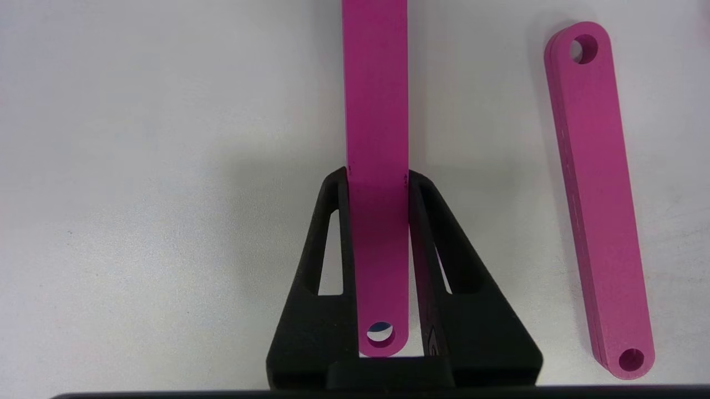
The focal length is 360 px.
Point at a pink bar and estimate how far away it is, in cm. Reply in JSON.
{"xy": [375, 111], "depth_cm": 10.6}
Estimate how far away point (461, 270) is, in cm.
9.0
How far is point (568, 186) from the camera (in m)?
0.123
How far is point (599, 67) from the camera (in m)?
0.110
